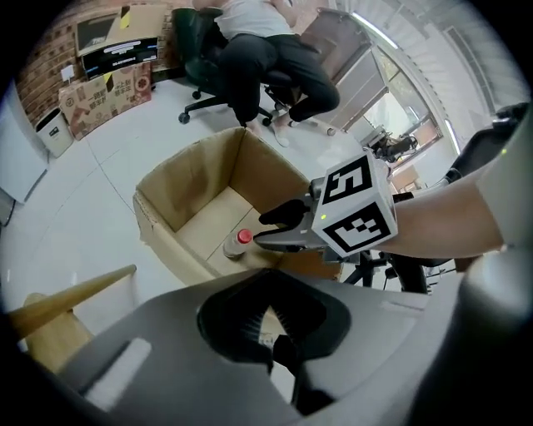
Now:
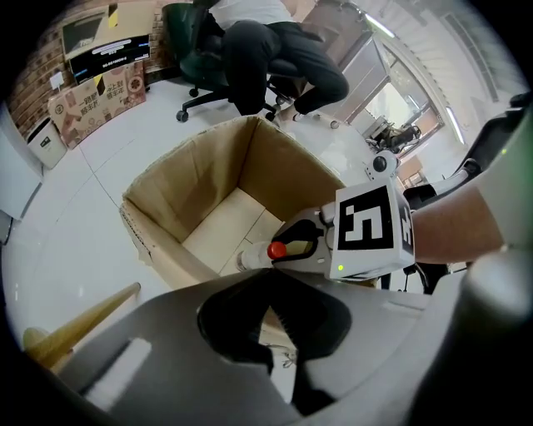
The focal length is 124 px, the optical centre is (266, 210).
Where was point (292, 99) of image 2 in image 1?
[288, 106]
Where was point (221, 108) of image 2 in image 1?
[221, 112]
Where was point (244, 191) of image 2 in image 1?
[234, 190]
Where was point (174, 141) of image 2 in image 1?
[175, 142]
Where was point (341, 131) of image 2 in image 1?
[338, 138]
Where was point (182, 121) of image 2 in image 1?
[184, 123]
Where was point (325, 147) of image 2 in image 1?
[320, 153]
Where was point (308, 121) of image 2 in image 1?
[305, 128]
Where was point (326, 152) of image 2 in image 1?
[322, 157]
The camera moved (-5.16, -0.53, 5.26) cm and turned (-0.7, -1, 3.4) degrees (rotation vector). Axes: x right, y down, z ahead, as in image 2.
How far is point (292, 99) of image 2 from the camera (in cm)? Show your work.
Match in image 1: (288, 106)
Lens distortion: too large to triangulate
Estimated depth ≈ 75.3 cm
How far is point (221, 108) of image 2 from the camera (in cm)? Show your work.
Match in image 1: (221, 112)
Lens distortion: too large to triangulate
Estimated depth ≈ 71.3 cm
